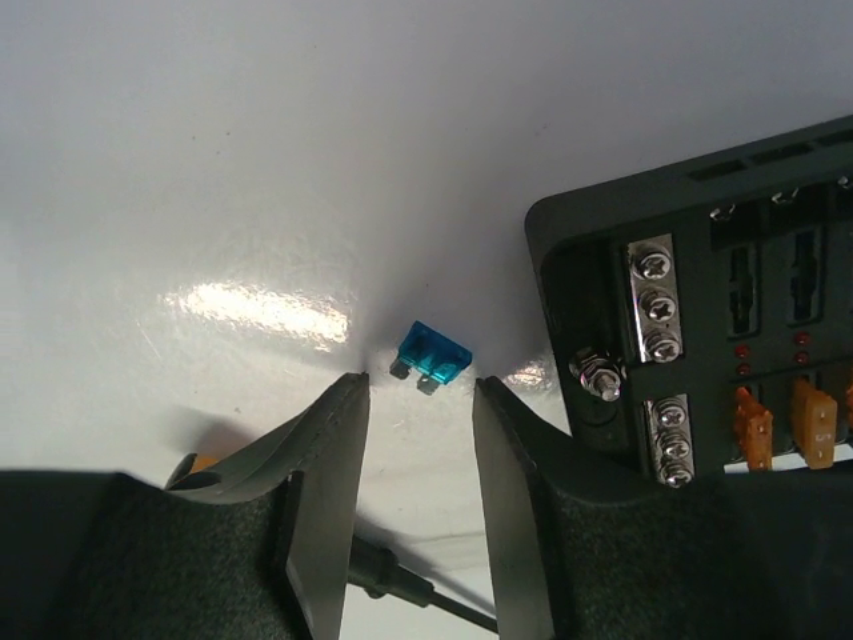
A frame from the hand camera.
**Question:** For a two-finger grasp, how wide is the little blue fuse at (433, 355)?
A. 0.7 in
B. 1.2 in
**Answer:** A

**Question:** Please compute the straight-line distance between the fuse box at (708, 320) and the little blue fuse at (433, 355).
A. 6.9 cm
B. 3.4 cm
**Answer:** A

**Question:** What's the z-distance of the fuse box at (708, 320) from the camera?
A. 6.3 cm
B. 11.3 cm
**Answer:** B

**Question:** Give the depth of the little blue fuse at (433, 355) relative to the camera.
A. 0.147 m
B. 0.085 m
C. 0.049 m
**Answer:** A

